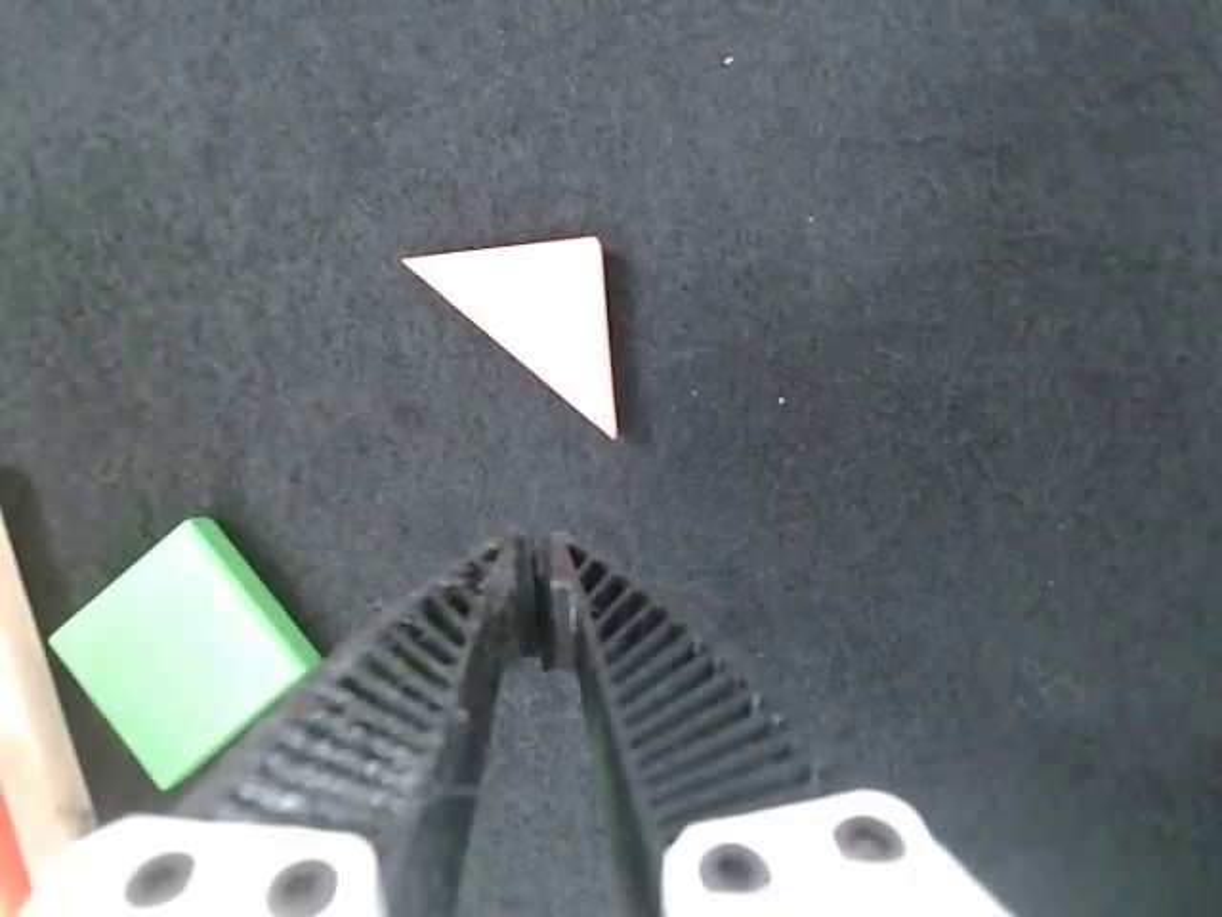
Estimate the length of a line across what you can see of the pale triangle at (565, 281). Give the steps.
True span ≈ 2.7 cm
Opposite edges: (507, 350), (600, 241)
Apparent span = √((600 − 507)² + (350 − 241)²) = 143 px
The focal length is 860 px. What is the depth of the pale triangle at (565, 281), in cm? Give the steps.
Depth = focal length × true span ÷ apparent span = 860 × 2.7 ÷ 143 = 16.2 cm
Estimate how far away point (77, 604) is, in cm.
16.9
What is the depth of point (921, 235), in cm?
15.7
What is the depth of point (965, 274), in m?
0.157
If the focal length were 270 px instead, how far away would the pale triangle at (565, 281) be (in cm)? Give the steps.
Depth = focal length × true span ÷ apparent span = 270 × 2.7 ÷ 143 = 5.1 cm
